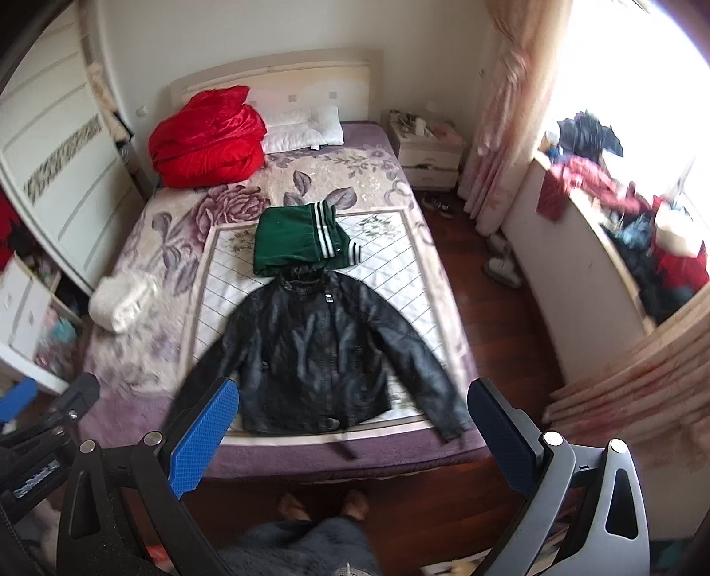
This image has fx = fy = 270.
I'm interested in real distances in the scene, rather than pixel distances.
The direct distance between the point at (241,495) and the point at (381,514) works out to fifty-seven centimetres.
Seen from the camera, the point at (120,310) lies at a depth of seventy-one centimetres.
The picture puts the point at (176,134) at a depth of ninety-four centimetres.
Of the point at (381,514) and the point at (393,95), the more remote from the camera is the point at (393,95).
From where the picture was taken, the point at (241,495) is about eighty-four centimetres away.
In camera coordinates, the point at (354,250) has a depth of eighty-nine centimetres.
The distance from the camera to the point at (275,269) comes out to eighty-seven centimetres.
